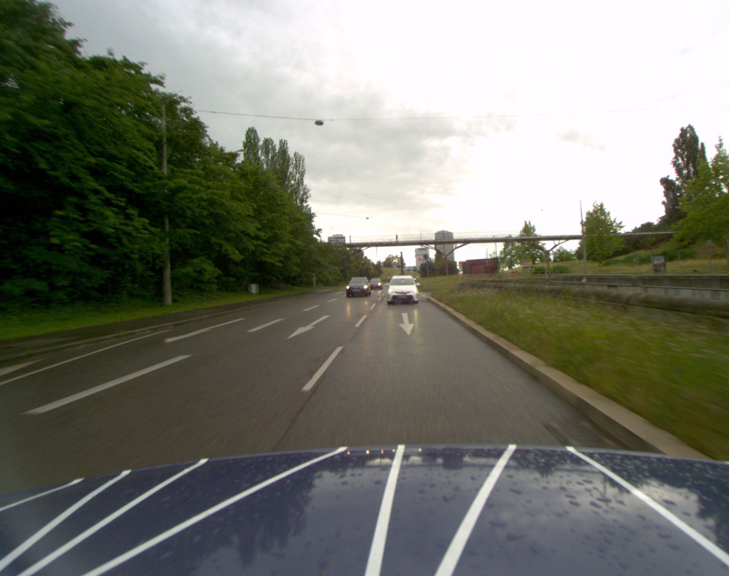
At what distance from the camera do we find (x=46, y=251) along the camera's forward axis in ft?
47.7

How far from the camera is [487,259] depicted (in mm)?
43676

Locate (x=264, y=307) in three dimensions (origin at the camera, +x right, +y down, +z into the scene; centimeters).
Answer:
(-562, 110, 1997)

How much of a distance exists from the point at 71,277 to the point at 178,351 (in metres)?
9.65

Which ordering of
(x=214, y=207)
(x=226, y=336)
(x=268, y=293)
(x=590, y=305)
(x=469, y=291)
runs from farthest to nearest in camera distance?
(x=268, y=293)
(x=214, y=207)
(x=469, y=291)
(x=226, y=336)
(x=590, y=305)

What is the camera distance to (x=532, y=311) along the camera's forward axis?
26.8 ft

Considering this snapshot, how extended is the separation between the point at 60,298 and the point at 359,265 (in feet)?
197

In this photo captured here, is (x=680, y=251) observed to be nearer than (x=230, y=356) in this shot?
No

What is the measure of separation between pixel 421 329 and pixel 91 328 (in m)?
11.3

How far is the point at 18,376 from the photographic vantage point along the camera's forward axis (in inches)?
279

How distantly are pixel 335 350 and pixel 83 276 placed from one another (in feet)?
43.4

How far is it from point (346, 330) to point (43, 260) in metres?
11.7

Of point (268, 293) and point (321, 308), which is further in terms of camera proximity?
point (268, 293)

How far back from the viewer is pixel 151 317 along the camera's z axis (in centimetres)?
1517

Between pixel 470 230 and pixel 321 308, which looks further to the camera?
pixel 470 230

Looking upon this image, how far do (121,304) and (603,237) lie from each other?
189ft

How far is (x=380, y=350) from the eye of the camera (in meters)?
7.72

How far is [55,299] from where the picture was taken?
14.4 metres

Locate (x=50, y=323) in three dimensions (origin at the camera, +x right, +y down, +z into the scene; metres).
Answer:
(-11.28, 1.28, 13.50)

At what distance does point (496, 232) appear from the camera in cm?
6355

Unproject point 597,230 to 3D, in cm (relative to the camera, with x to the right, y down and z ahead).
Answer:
(4394, -1074, 5661)

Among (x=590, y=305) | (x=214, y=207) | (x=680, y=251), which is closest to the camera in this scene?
(x=590, y=305)

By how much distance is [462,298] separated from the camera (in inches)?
546
